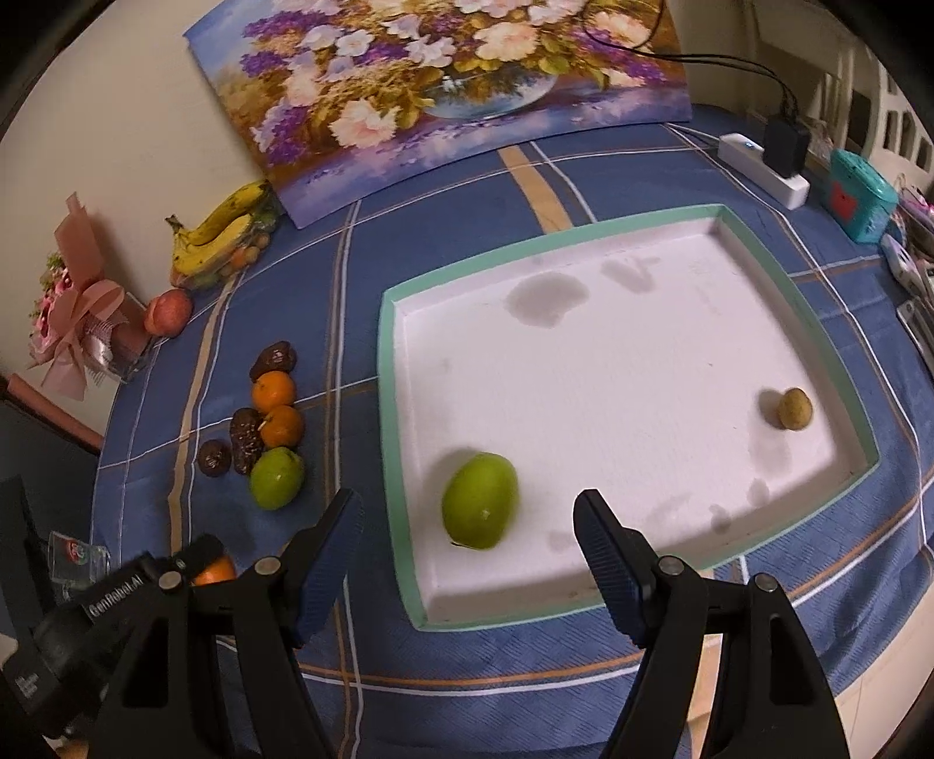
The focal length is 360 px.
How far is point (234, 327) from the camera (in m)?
0.372
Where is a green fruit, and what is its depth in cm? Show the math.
Position in the image: (480, 501)
Edge pixels: (467, 547), (493, 454)
Size in pixels = sqrt((493 - 467)**2 + (547 - 454)**2) = 97 px
Physical size ~ 4.9 cm
Distance from the camera = focal length * physical size / size in pixels = 360 * 4.9 / 97 = 18.2 cm
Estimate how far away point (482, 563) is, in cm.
18.6
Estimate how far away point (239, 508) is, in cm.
25.5
